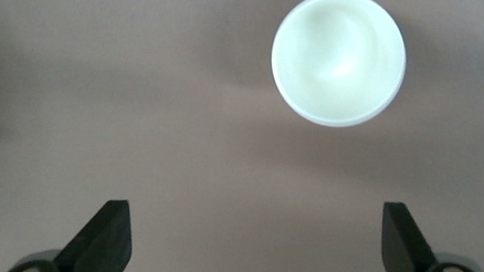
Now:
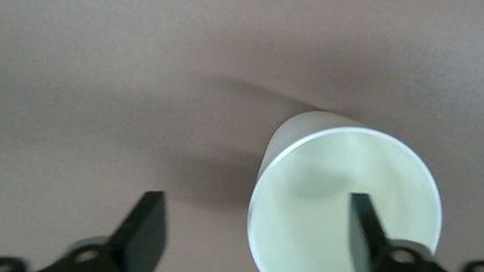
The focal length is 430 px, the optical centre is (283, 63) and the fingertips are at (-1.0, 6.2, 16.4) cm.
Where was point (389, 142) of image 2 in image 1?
[370, 5]
